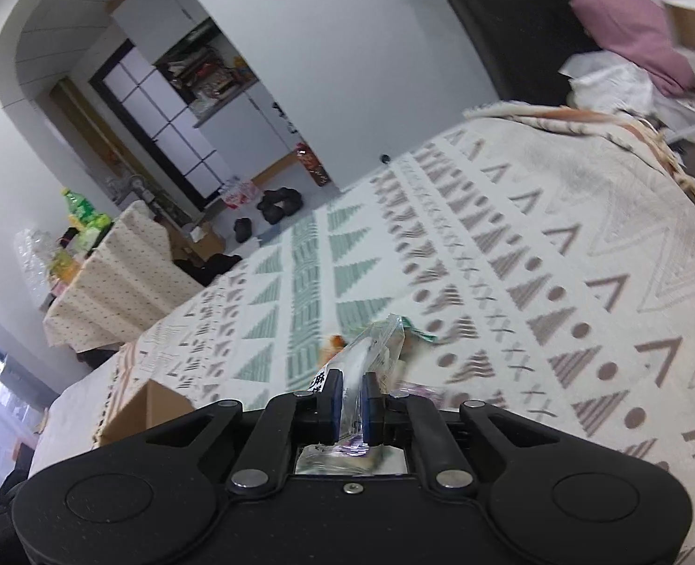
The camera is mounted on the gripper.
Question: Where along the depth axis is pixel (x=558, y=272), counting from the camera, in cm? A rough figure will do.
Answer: 28

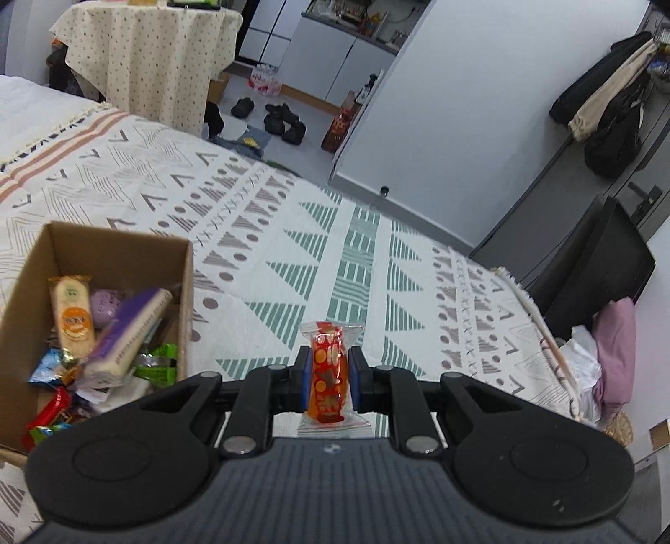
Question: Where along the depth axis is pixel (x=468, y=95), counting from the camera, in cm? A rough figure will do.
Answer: 112

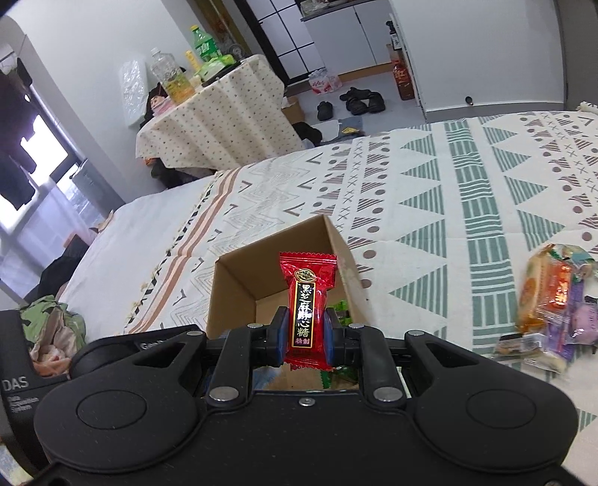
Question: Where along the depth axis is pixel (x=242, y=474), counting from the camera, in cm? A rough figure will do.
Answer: 3

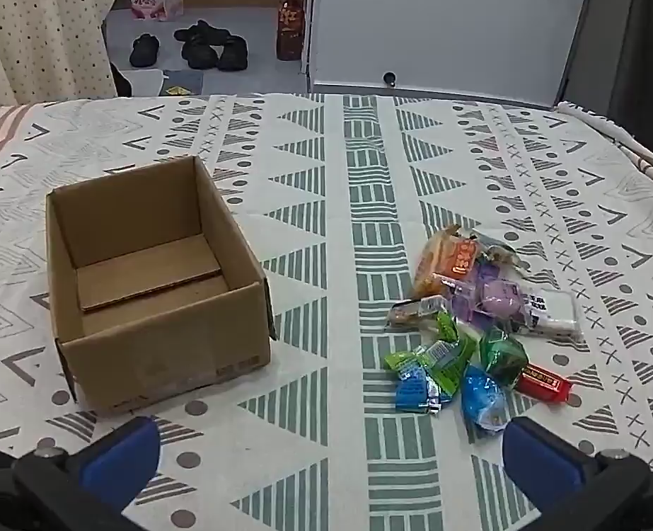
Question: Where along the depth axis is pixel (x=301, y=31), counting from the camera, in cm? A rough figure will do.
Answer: 192

